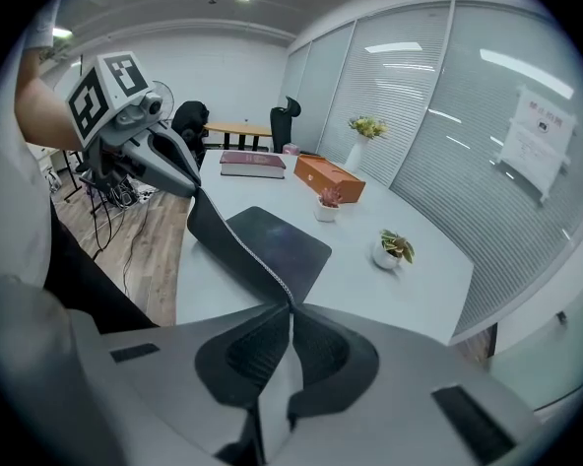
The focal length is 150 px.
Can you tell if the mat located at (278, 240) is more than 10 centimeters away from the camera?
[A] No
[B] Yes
B
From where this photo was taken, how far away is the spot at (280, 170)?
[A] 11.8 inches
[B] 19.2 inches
B
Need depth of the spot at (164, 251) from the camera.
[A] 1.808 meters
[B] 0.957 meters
B
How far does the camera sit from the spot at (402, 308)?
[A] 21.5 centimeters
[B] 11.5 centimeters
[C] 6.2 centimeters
A
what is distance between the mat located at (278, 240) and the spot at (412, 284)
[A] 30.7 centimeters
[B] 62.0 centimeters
A
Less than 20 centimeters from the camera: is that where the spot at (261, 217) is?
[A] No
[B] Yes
A
